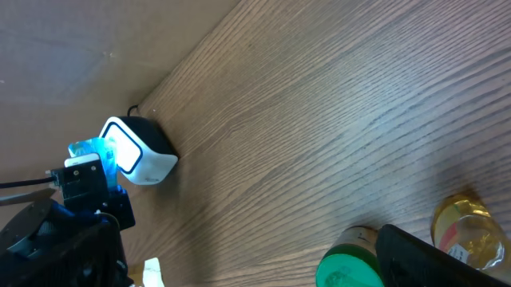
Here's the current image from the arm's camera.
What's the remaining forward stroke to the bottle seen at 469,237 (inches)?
3.1
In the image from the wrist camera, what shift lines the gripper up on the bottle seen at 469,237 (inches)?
6.6 to the right, 3.1 down
